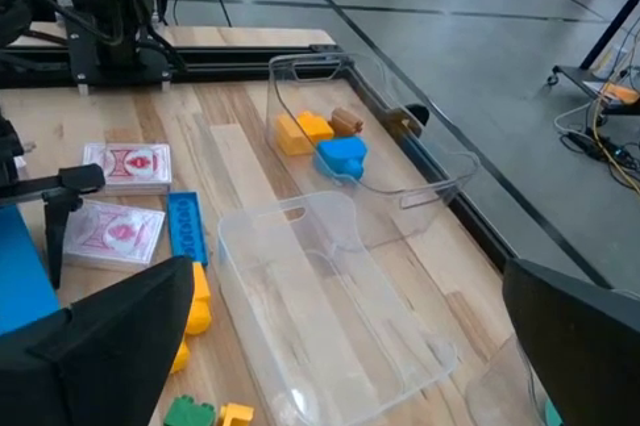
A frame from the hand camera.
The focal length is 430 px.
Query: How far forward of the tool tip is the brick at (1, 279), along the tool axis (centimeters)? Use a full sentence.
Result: To be level with the brick at (1, 279), the gripper must still advance 20.1 cm.
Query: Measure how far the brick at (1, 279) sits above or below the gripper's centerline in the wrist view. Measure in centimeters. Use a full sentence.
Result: In the tool frame, the up-or-down offset from the tool line to the brick at (1, 279) is 12.3 cm down.
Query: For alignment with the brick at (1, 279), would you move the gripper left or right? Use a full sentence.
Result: Compared with the jaws, the brick at (1, 279) is off to the left.
